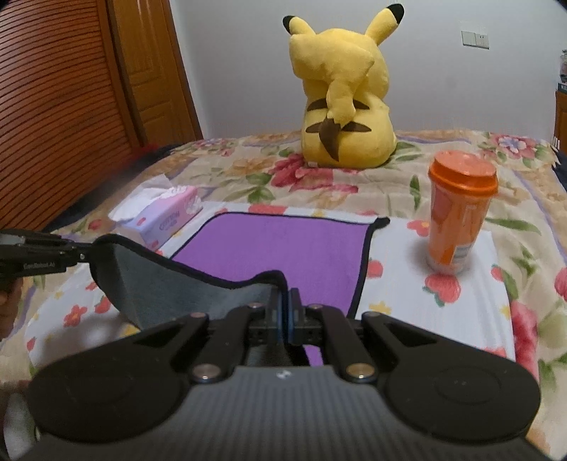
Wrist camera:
Work out how far the surface at (205, 76) is from the surface at (222, 276). Use inches. A rough figure will do. Say it as you would aloud. Answer: seventy-three inches
Work out how far the surface at (457, 127) is from the surface at (400, 163). Use inches. A rough figure will do. Say it as you would aloud. Answer: forty-three inches
Work out how far the surface at (386, 61) is from the surface at (450, 310). Use inches. A rough figure will do. Say it as you would aloud. Answer: fifty-eight inches
Can you tell how far the surface at (386, 61) is from the camera in inches? A rough figure will do. Say it as you would aloud. Answer: forty-six inches
the camera and the surface at (450, 310) more than 17 inches apart? Answer: nope
